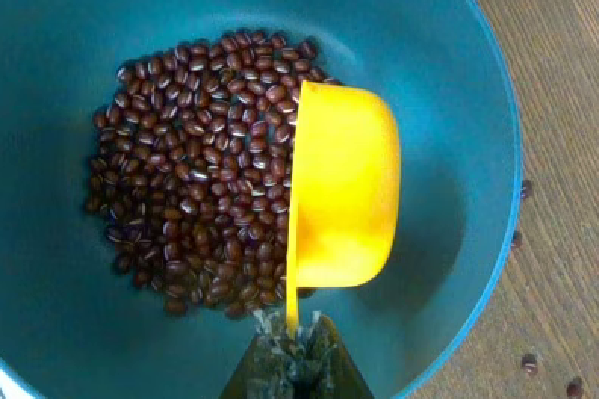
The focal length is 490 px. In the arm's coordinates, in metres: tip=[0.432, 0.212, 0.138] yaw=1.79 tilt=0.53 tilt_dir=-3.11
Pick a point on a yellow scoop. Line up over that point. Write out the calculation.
Yellow scoop: at (344, 206)
Spot straight below the gripper: (276, 270)
Gap right in the image ≈ 0.014 m
Gap up in the image ≈ 0.026 m
Image right, in the arm's axes = (cos(yaw), sin(yaw)) = (cos(1.79), sin(1.79)) = (-0.217, 0.976)
Image up, in the arm's axes = (-sin(yaw), cos(yaw)) = (-0.976, -0.217)
Move = gap right × image right + gap up × image up = 0.014 × (-0.217, 0.976) + 0.026 × (-0.976, -0.217) = (-0.028, 0.008) m
Target = tip + move = (0.432, 0.212) + (-0.028, 0.008) = (0.404, 0.220) m
Distance to move = √((-0.028)² + 0.008²) = 0.029 m
Lined up already (within 0.02 m)? 0.029 ≥ 0.02, so no
